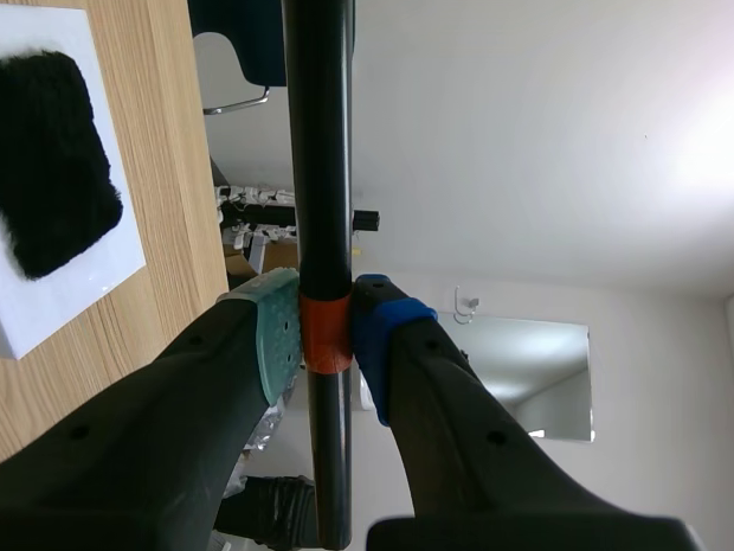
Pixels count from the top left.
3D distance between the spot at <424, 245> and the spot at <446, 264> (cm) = 21.5
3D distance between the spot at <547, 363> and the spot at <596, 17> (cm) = 163.6
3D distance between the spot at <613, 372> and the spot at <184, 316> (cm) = 230.9
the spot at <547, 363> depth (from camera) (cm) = 234.7
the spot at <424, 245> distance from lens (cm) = 233.9
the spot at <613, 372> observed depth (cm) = 227.7
